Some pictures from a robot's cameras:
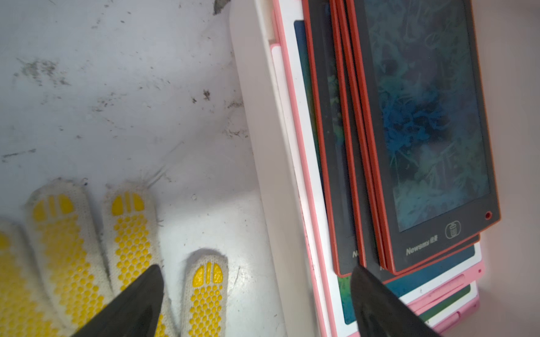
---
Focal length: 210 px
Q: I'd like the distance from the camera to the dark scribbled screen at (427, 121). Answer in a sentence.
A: I'd estimate 5.5 inches.
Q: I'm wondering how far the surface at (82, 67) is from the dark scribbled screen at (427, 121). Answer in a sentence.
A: I'd say 8.9 inches.
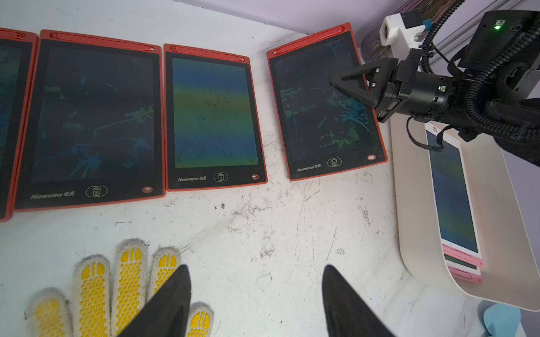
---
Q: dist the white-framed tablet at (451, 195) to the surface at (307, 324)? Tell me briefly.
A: approx 16.1 inches
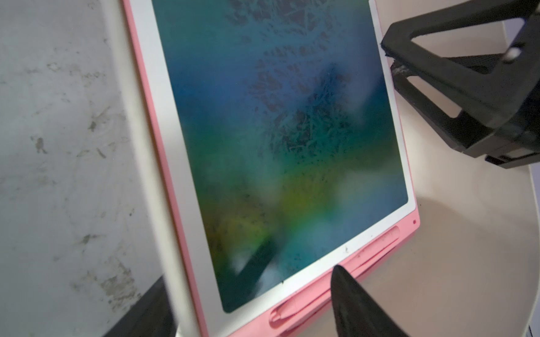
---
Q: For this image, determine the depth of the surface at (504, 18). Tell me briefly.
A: 4.6 inches from the camera.
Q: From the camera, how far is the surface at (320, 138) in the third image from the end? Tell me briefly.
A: About 5.0 inches.
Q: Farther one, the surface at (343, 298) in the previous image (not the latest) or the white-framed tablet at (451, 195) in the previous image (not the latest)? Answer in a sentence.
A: My answer is the white-framed tablet at (451, 195) in the previous image (not the latest).
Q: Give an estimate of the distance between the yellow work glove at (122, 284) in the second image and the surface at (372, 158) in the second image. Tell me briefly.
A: Roughly 13.4 inches in a straight line.
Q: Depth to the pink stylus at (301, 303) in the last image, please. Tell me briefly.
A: Looks like 4.4 inches.
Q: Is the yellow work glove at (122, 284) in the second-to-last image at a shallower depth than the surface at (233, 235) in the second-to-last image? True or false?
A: True.
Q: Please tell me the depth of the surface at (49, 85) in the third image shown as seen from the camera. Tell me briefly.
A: Somewhere near 3.3 inches.
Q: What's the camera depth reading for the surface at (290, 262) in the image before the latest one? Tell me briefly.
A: 12.0 inches or so.
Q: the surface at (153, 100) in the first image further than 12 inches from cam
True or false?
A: False.
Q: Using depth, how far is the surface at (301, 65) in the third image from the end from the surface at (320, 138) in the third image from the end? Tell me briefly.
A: Close to 1.7 inches.
